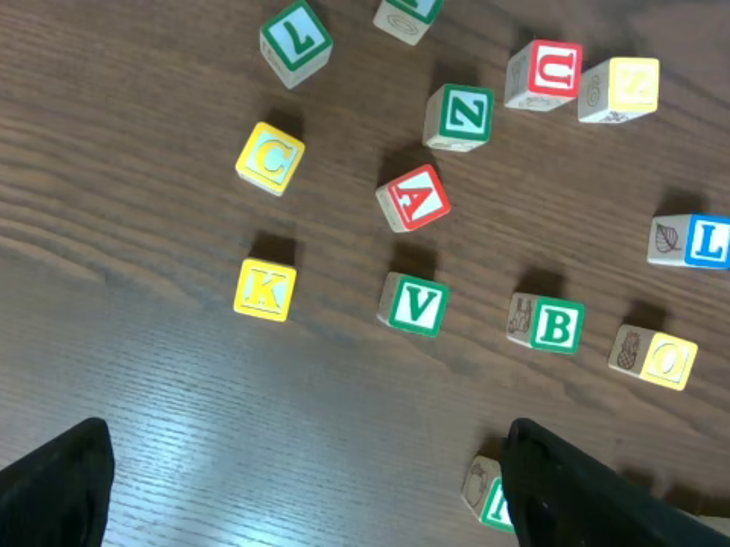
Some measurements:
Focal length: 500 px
If the small wooden cube at (460,104) and the yellow block at (266,280) were swept rightward together in the camera's view, which of the yellow block at (266,280) or the small wooden cube at (460,104) would be at the back, liable to be bumped from behind? Format: JSON

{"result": "the yellow block"}

If the small wooden cube at (460,104) and the yellow cube at (266,164) were packed in a box in reverse order from how the photo shows them, which side would the yellow cube at (266,164) be on, right or left? Format: JSON

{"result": "right"}

To help a person at the camera spot the yellow cube at (266,164), should I tell them it's left or right of the red-lettered cube at (412,198)? Format: JSON

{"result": "left"}

If the robot visits the red-lettered cube at (412,198) first and then the yellow block at (266,280), which way does it travel between them, right or left? Format: JSON

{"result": "left"}

